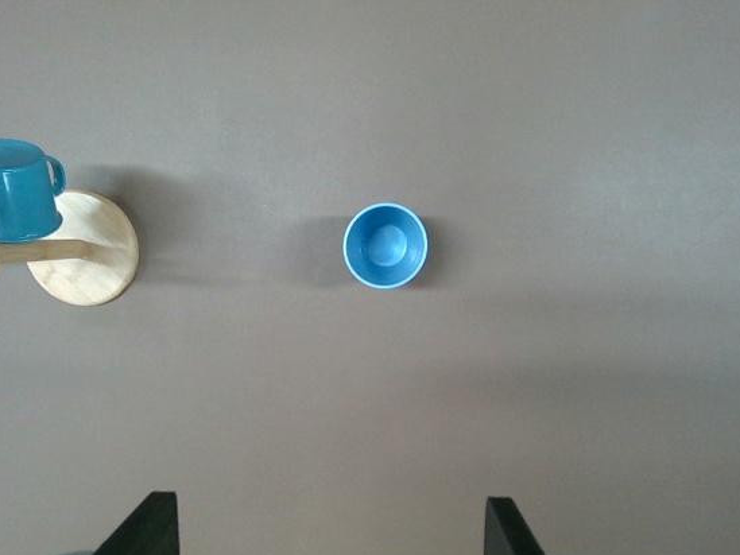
The blue cup near [12, 182], left of the hand or right of it?
[A] left
[B] right
-> A
Is the blue cup near [12, 182] higher or lower than the gripper's aim point in the wrist camera, and by what distance?
[A] 16.2 centimeters up
[B] 16.2 centimeters down
-> A
how far ahead of the gripper tips is the blue cup near [12, 182] along its axis
[A] 29.0 centimeters
[B] 14.1 centimeters
-> A
